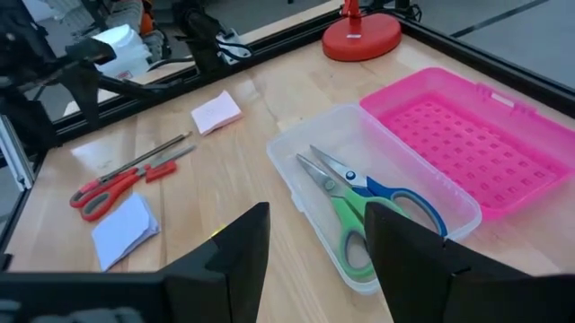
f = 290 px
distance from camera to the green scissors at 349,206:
29.8 centimeters
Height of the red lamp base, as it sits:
3.0 centimeters
